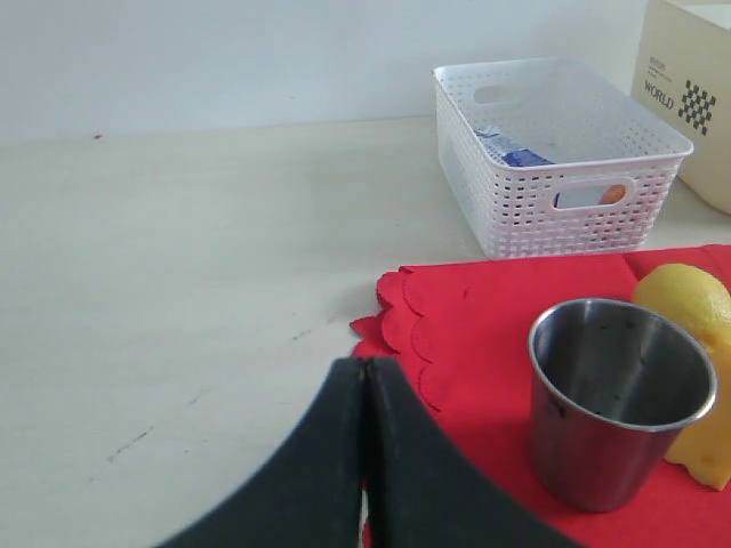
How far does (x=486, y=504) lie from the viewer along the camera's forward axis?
0.067m

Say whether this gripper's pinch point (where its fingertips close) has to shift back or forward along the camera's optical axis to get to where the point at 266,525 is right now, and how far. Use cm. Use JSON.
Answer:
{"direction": "back", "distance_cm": 5.8}

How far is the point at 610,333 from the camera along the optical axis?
284 millimetres

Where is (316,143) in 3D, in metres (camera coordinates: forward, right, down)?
(0.624, -0.052, -0.117)

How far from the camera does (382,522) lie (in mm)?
77

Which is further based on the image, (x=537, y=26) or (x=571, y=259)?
(x=537, y=26)

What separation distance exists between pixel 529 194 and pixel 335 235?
0.542 feet

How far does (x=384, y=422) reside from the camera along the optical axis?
0.089 metres

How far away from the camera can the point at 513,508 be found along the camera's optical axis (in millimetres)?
67

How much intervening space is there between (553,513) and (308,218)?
308mm

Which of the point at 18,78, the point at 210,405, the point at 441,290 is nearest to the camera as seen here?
the point at 210,405

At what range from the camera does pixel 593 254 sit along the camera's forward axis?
16.59 inches

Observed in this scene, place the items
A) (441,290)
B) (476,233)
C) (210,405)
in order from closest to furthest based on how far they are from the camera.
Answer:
(210,405) → (441,290) → (476,233)

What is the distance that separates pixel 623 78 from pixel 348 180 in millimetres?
365

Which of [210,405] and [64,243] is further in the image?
[64,243]

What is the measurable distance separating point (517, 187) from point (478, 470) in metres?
0.333

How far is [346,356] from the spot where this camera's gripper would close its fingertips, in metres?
0.250

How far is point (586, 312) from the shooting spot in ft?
0.925

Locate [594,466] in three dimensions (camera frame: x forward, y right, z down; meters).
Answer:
(0.249, 0.101, 0.096)

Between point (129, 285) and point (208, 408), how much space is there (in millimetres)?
146

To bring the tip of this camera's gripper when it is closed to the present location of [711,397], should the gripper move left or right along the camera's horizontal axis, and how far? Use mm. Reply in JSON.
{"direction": "right", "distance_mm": 142}

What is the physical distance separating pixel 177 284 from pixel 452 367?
22.0cm

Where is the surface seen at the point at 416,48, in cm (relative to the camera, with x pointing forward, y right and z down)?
(62.6, 5.8, -22.2)

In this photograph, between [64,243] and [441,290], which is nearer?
[441,290]

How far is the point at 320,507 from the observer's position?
2.59 inches

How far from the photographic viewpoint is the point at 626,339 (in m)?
0.282

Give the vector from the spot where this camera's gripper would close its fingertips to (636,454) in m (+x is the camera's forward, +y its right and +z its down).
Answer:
(0.118, 0.112, 0.054)
